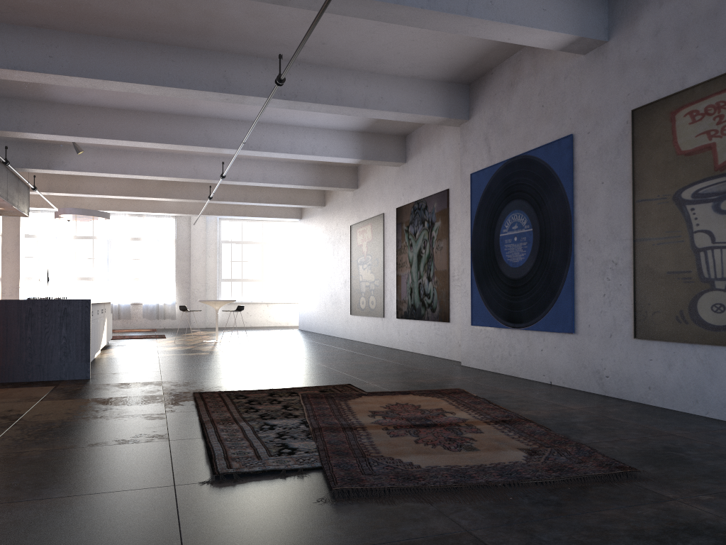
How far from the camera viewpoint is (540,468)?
342cm

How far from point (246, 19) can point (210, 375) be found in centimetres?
420

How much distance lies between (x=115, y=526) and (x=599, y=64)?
584 centimetres

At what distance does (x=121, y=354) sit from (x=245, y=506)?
29.6ft

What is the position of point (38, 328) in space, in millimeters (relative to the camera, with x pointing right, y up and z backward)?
(-4137, -502, -7399)

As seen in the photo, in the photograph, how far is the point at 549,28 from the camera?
5.91 metres

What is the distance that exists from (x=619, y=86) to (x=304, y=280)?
14.3 meters

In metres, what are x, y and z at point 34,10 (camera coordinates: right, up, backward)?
(-3.71, 2.87, -6.55)

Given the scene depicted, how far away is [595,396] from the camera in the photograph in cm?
612

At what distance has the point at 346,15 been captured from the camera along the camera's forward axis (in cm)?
557

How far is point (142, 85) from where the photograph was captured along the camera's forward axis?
7.37 m

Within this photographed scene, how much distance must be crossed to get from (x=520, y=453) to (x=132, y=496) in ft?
6.98

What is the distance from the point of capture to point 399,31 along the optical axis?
708 cm

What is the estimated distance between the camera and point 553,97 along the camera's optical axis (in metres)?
6.99

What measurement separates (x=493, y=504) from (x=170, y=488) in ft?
5.27

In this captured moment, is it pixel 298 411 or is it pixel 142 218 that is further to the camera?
pixel 142 218

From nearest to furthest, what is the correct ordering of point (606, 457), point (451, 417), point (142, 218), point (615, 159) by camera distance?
point (606, 457) < point (451, 417) < point (615, 159) < point (142, 218)

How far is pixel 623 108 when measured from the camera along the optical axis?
595 centimetres

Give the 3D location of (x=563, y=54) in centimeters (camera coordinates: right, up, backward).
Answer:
(188, 252, -683)

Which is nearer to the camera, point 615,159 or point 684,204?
point 684,204

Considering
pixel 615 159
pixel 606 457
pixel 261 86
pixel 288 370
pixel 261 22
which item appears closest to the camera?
pixel 606 457

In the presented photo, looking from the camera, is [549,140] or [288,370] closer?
[549,140]

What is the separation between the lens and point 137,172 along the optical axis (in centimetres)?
1269
